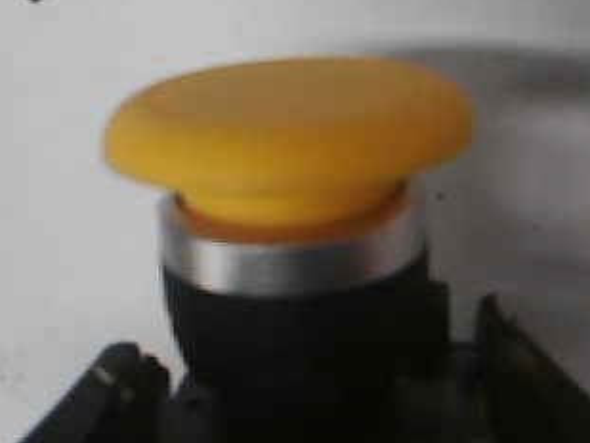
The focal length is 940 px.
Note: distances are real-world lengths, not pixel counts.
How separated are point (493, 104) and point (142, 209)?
0.205 ft

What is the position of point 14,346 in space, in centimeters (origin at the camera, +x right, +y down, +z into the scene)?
(-5.2, 2.3, 17.8)

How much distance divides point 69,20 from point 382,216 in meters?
0.086

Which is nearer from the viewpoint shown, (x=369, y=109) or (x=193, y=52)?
(x=369, y=109)

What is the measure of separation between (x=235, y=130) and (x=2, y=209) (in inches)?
3.65

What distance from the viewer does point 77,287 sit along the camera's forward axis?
6.69 inches

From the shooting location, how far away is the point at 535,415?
9.2 cm

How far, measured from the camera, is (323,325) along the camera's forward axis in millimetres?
92

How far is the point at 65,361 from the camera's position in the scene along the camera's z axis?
17.4 cm

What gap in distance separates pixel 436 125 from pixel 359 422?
1.23 inches

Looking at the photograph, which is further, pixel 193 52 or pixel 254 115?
pixel 193 52

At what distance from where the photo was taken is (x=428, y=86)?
102 mm

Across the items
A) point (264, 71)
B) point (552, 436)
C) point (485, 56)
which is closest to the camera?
point (552, 436)

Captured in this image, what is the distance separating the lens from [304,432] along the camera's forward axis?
9.5 centimetres

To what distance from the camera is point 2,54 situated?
0.165 m

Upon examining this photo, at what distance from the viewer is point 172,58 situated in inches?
6.01

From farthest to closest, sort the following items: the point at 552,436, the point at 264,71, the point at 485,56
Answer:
the point at 485,56, the point at 264,71, the point at 552,436

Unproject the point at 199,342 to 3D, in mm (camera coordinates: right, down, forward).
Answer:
(-10, 12, 98)

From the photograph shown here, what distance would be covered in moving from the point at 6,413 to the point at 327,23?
0.098 meters

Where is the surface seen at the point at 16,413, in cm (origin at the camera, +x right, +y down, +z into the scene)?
(-5.2, 3.6, 18.1)

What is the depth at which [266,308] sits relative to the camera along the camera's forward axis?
9.2 centimetres

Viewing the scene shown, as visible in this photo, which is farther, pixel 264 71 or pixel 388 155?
pixel 264 71

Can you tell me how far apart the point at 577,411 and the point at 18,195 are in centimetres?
11.3
